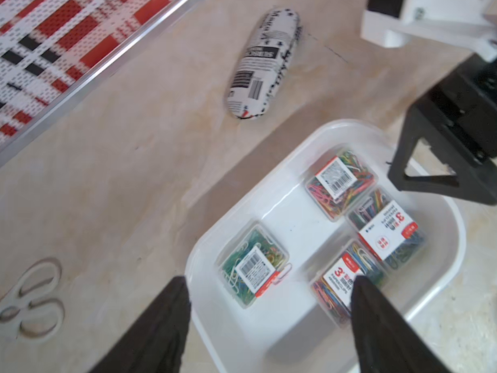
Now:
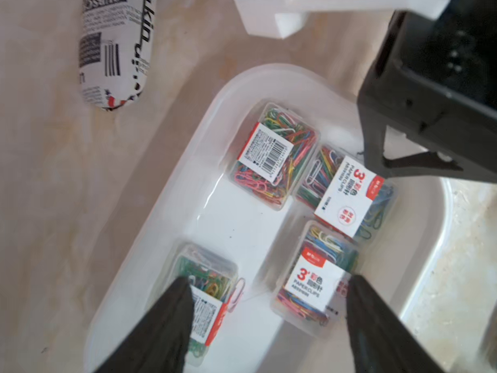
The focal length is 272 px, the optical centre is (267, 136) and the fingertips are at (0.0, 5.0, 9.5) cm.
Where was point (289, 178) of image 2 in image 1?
[346, 202]
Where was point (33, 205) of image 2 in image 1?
[167, 161]
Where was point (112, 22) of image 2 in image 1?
[262, 68]
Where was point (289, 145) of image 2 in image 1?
[353, 179]
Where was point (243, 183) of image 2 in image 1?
[313, 194]
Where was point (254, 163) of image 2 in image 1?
[326, 181]
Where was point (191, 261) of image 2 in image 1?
[260, 234]
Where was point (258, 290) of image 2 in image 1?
[300, 276]
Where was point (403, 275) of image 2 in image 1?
[411, 298]
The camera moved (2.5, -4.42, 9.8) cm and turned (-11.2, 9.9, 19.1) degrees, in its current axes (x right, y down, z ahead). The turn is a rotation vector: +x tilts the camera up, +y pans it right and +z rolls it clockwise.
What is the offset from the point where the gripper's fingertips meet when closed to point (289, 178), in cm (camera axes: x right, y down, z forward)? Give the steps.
In image 1: (346, 202)
Lens distortion: small, but non-square pixels can throw off triangulation
Estimated depth ≈ 21.9 cm
Right of the camera ≈ 1.8 cm
Down from the camera ≈ 3.2 cm
From the fingertips = (right, down, depth) - fingertips = (1.8, 3.2, 21.9) - (0.0, 5.0, 9.5) = (1.8, -1.8, 12.4) cm
Between the fingers? no
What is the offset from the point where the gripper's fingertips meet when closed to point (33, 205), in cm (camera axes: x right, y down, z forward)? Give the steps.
In image 1: (167, 161)
Lens distortion: small
Without the rotation = (167, 161) rotated by (11.2, -9.9, -19.1) degrees = (118, 150)
Shift in x = 118 - 33 = 85 px
Pixels from centre = 118 - 267 = -149 px
Depth = (focal length * move right - pixels from centre * move ahead) / shift = (272 * 2.5 - (-149) * 9.8) / 85 = (680 - (-1460.2)) / 85 = 2140.2 / 85 = 25.2 cm
Right of the camera ≈ -21.7 cm
Down from the camera ≈ 6.0 cm
From the fingertips = (right, down, depth) - fingertips = (-21.7, 6.0, 25.2) - (0.0, 5.0, 9.5) = (-21.7, 1.0, 15.7) cm
Between the fingers? no
